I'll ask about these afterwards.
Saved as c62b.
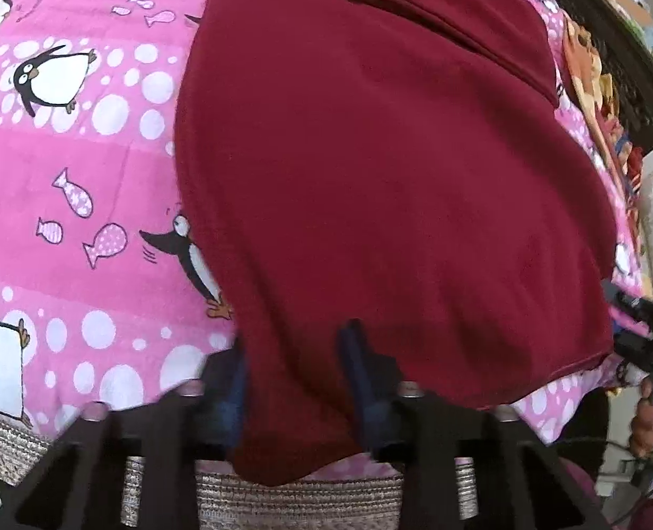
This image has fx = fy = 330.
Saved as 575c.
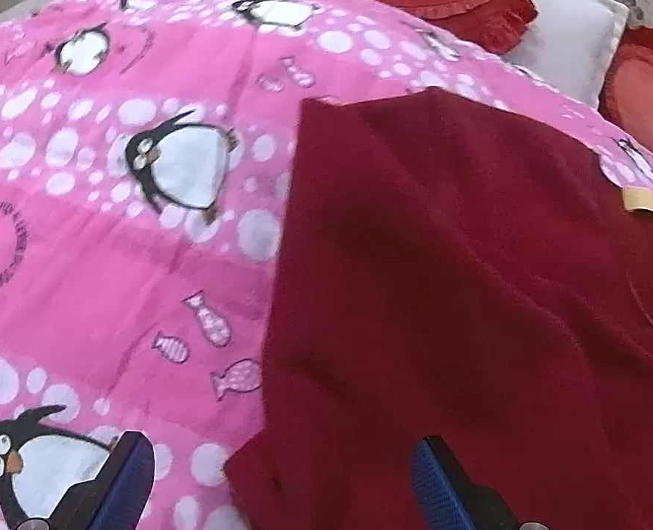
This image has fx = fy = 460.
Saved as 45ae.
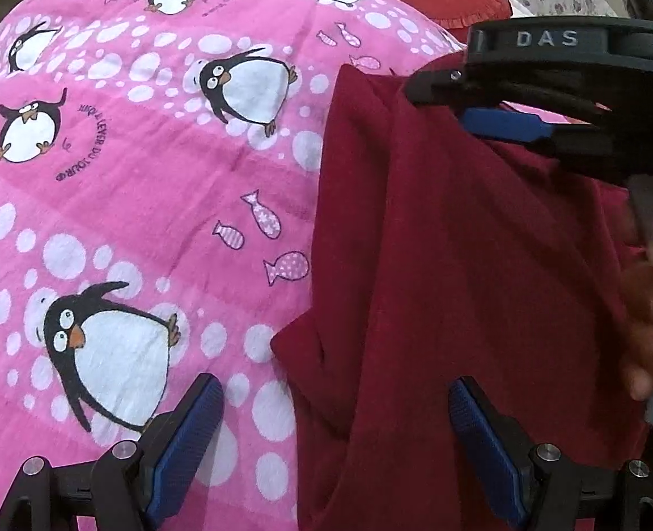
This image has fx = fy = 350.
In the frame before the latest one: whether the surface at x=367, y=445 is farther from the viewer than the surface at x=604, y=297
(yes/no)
no
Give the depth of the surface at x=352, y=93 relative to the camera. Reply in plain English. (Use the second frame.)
The surface at x=352, y=93 sits about 22.1cm away.
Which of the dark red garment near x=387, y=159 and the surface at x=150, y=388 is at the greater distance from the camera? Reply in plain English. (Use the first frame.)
The dark red garment near x=387, y=159 is deeper.
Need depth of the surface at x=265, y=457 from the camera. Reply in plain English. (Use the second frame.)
The camera is 13.0cm from the surface at x=265, y=457.
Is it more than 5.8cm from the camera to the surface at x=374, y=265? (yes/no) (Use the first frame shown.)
yes
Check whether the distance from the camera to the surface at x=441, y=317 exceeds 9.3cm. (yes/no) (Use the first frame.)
yes
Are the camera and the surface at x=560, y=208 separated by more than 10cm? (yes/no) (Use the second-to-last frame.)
yes
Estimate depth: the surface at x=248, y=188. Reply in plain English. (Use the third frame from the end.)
Roughly 13.5cm from the viewpoint.
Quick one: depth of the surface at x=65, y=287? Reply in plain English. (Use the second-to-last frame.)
It's roughly 15.3cm from the lens.
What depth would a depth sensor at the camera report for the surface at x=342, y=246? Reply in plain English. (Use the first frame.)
It's about 14.2cm away.
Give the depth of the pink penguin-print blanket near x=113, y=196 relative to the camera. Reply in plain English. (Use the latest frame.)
The camera is 12.0cm from the pink penguin-print blanket near x=113, y=196.
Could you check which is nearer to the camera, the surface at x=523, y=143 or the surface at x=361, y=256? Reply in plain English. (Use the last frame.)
I'd say the surface at x=361, y=256.
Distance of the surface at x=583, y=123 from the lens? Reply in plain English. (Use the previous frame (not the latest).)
Around 29.6cm.
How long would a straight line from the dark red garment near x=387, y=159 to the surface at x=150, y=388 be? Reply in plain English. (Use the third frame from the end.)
About 15.3cm apart.
